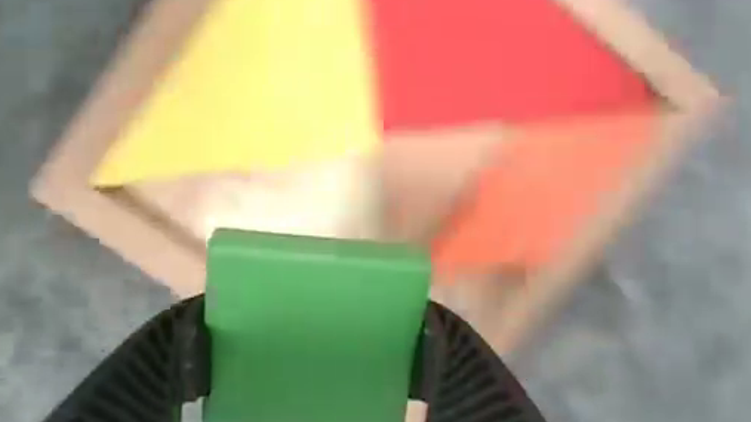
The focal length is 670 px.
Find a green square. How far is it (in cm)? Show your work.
Location: (314, 317)
Edges: (207, 325), (415, 344)
Apparent size = √((415 - 207)² + (344 - 325)²) = 209 px
Physical size ≈ 3.6 cm
Depth = focal length · physical size / apparent size = 670 · 3.6 / 209 = 11.5 cm
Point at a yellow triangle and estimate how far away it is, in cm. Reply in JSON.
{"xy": [268, 88], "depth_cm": 16.0}
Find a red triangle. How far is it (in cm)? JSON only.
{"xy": [476, 43], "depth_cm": 16.3}
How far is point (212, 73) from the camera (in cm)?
15.8
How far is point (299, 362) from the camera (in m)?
0.117
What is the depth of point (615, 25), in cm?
16.4
